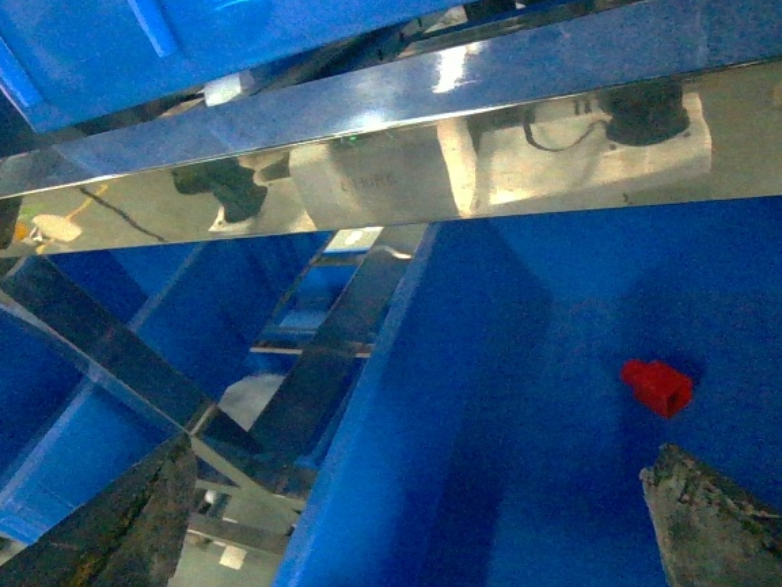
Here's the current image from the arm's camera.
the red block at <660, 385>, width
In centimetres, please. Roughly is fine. ~4 centimetres
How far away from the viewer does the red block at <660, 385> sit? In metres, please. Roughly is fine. ~0.49 metres
